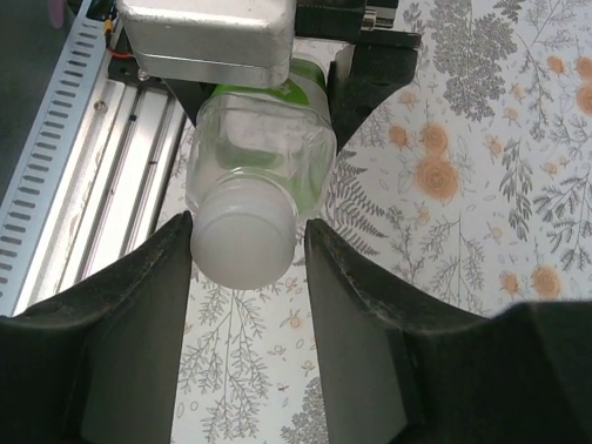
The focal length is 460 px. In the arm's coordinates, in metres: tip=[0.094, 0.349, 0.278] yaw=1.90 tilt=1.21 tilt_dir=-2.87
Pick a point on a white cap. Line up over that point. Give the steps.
White cap: pixel (242, 247)
Where the gripper would land: (248, 227)
Gap right in the picture ≈ -0.003 m
Gap up in the picture ≈ -0.008 m
Picture right, in the arm's axes = (cos(yaw), sin(yaw)) = (cos(1.90), sin(1.90)) = (-0.323, 0.946)
Picture up, in the arm's axes = (-sin(yaw), cos(yaw)) = (-0.946, -0.323)
Move = gap right × picture right + gap up × picture up = -0.003 × (-0.323, 0.946) + (-0.008) × (-0.946, -0.323) = (0.009, 0.000) m
Target = tip + move = (0.094, 0.349) + (0.009, 0.000) = (0.103, 0.349) m
Length of the move = √(0.009² + 0.000²) = 0.009 m
Lined up before the move (within 0.02 m)? 0.009 < 0.02, so yes
